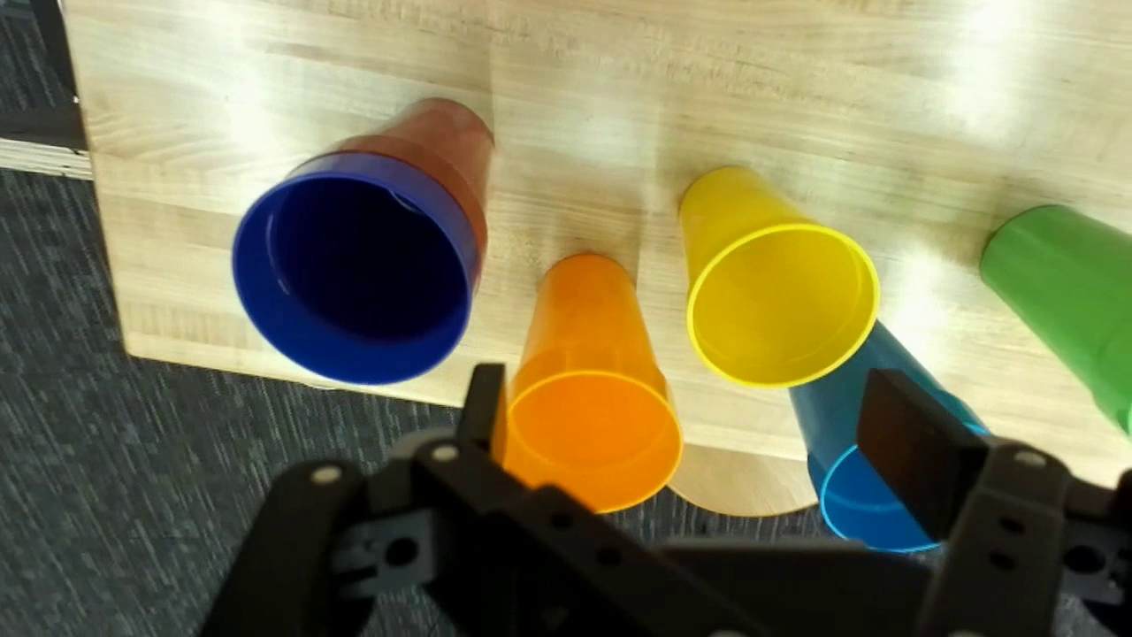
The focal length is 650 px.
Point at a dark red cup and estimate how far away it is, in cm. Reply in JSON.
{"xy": [442, 154], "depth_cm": 27.1}
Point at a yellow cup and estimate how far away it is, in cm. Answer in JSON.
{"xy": [774, 283], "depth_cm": 36.9}
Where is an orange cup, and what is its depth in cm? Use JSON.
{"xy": [595, 399], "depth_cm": 36.7}
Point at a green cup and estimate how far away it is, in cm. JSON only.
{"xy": [1070, 292], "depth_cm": 34.2}
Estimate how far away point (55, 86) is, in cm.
135.5
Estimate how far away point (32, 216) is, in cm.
149.9
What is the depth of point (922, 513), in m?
0.13
